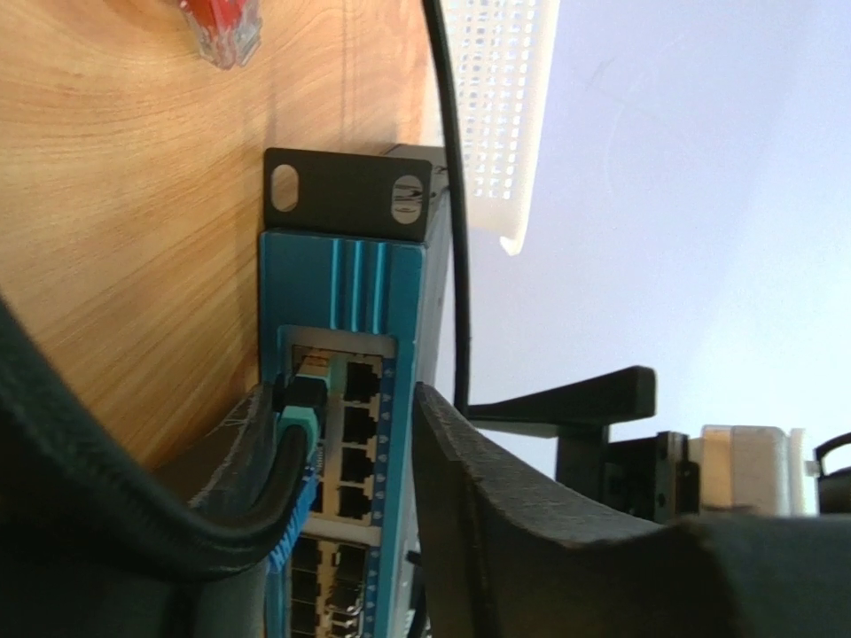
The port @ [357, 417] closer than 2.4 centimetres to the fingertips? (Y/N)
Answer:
Y
